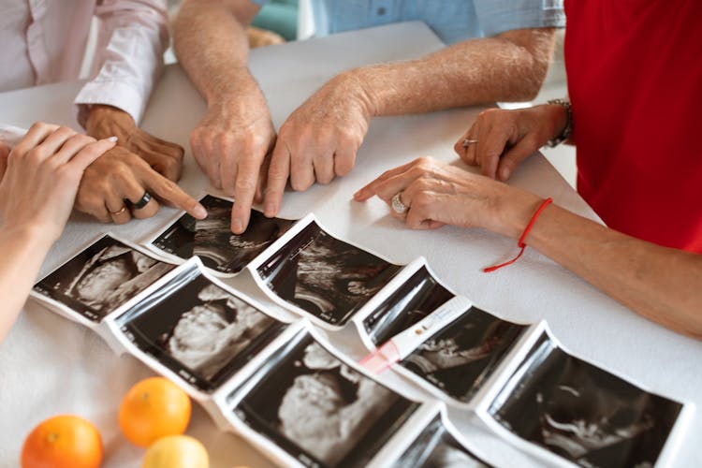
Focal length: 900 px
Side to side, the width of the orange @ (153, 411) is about 6.1cm.
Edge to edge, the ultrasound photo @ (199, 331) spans 9.8cm.
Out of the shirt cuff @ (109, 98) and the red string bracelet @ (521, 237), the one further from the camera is the shirt cuff.
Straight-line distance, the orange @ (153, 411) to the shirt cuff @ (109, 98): 48.8cm.
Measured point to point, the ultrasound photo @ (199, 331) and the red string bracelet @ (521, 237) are 33.4cm apart.
